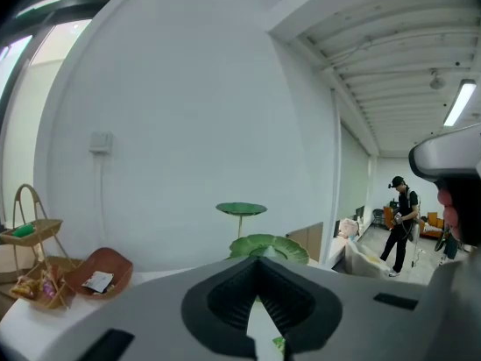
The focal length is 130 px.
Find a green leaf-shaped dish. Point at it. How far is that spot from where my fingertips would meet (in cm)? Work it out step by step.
Where the fingertips would meet: pixel (264, 252), depth ≈ 11.0 cm
Green leaf-shaped dish: pixel (255, 244), depth ≈ 39.2 cm
Forward = object depth − fingertip depth = 39.2 − 11.0 = 28.2 cm
Right of the fingertips ≈ -0.9 cm
Down from the fingertips ≈ 10.9 cm
Total distance = √(forward² + right² + down²) = √(28.2² + (-0.9)² + 10.9²) = 30.2 cm
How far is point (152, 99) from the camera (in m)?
0.411
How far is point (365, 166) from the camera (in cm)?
333.7
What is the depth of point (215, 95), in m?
0.572
